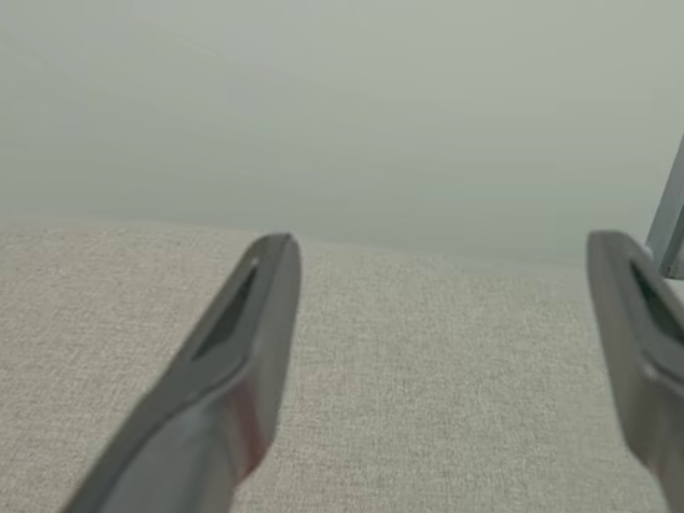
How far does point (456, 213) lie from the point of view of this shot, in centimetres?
76.1 centimetres
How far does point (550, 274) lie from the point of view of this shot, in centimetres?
47.4 centimetres
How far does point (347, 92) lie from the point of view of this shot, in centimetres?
69.9 centimetres
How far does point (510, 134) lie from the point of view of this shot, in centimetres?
70.8 centimetres
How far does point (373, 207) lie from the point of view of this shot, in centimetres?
76.7 centimetres
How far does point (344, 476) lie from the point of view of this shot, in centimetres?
31.3 centimetres
